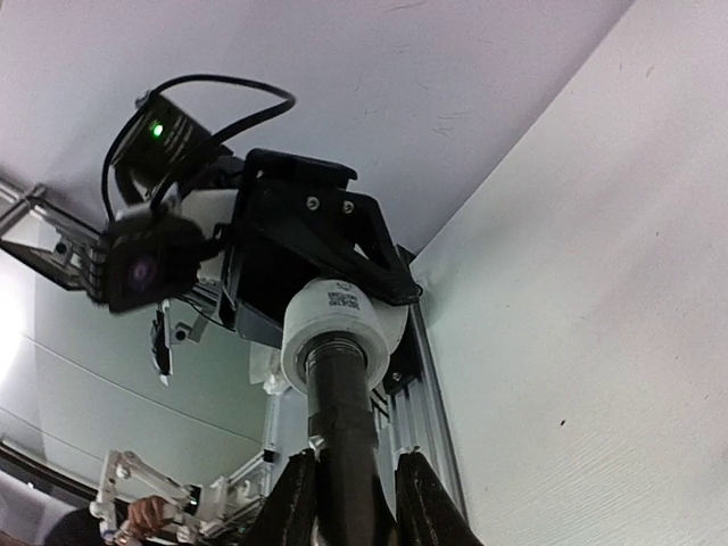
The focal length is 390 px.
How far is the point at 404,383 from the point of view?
22.08 inches

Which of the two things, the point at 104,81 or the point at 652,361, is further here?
the point at 104,81

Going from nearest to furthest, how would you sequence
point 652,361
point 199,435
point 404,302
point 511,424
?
1. point 404,302
2. point 652,361
3. point 511,424
4. point 199,435

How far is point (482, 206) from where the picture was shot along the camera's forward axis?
0.620 meters

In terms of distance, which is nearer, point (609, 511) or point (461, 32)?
point (609, 511)

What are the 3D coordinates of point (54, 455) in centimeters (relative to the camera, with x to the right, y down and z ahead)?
(-204.6, 123.4, 191.2)

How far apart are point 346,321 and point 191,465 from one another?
2.296 meters

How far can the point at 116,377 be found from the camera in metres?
1.555

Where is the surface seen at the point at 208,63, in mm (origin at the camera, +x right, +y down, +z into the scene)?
(-236, -338, 538)

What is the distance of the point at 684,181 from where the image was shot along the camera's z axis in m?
0.299

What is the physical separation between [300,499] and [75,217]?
0.848m

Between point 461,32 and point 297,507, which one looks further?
point 461,32

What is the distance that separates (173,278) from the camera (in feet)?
0.530

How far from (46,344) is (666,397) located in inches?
82.14

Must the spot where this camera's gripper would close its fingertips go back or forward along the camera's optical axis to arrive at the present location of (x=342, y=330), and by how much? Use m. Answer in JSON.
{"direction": "forward", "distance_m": 0.034}

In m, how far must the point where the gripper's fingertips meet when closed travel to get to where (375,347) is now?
0.046

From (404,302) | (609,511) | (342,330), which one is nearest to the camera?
(342,330)

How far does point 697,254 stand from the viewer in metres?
0.264

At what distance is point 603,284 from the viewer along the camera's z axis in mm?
355

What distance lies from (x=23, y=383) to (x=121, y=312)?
232.2 cm

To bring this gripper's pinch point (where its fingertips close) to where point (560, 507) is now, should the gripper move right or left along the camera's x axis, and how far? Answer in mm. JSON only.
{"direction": "right", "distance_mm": 183}

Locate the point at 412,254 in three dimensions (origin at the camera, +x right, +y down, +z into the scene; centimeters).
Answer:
(11.0, -3.8, 75.6)

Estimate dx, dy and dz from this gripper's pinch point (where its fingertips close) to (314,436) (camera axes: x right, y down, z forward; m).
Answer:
(-0.013, -0.008, 0.003)

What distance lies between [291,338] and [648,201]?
0.408 meters

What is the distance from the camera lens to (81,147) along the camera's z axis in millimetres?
597

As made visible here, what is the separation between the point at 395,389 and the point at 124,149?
0.487 meters

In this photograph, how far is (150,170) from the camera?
0.212 m
